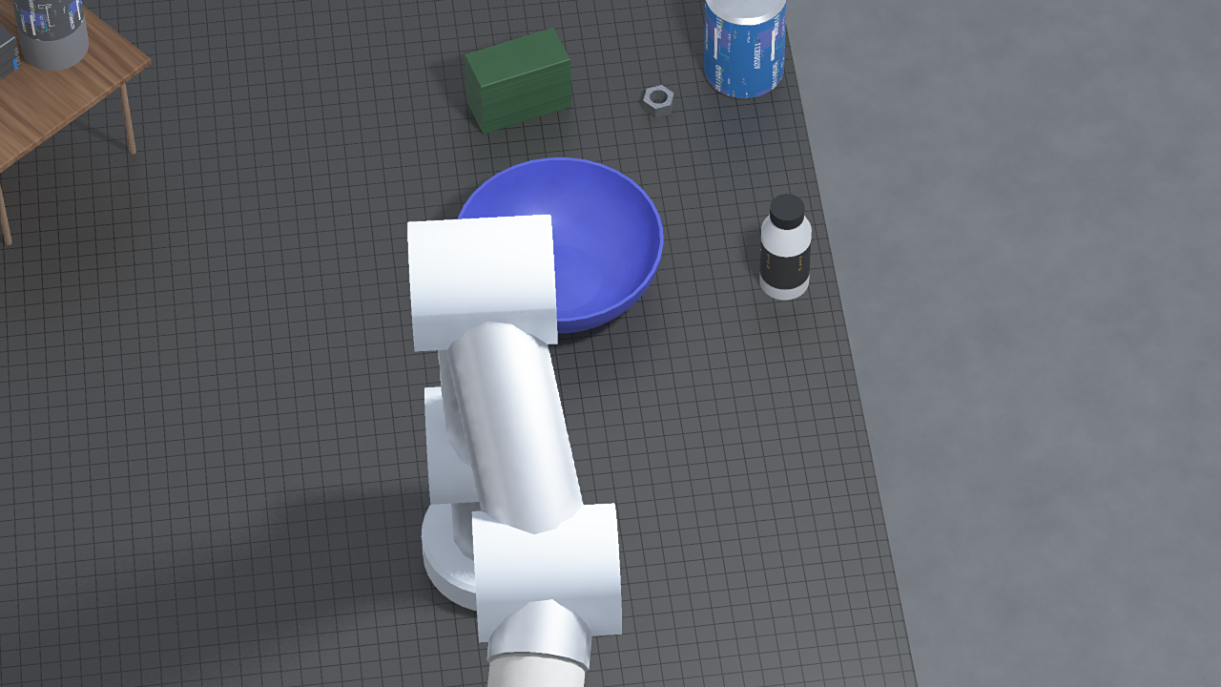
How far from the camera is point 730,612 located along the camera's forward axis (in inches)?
133.48

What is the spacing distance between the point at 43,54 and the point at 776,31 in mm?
661

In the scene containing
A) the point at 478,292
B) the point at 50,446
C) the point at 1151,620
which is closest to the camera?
the point at 478,292

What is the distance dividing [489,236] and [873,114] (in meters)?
1.658

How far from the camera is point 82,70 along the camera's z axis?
358.3 cm

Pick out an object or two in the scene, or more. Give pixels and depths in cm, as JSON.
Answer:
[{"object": "box", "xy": [518, 80], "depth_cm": 366.8}, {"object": "bowl", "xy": [586, 233], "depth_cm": 362.7}]

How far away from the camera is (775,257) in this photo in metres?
3.544

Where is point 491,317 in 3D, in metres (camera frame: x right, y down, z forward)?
(-0.086, -0.019, 2.925)

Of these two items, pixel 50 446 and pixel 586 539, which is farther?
pixel 50 446

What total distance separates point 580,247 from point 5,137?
51.9cm

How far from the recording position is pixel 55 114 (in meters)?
3.553

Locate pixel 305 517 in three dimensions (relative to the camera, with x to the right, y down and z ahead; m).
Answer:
(-0.260, 0.149, 3.452)

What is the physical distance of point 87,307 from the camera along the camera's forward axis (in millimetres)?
3591

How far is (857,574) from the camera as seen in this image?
3412mm

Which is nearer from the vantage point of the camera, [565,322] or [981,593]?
[565,322]

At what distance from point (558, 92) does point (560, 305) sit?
0.231 m

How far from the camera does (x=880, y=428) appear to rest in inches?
168.16

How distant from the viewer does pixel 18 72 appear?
3582mm
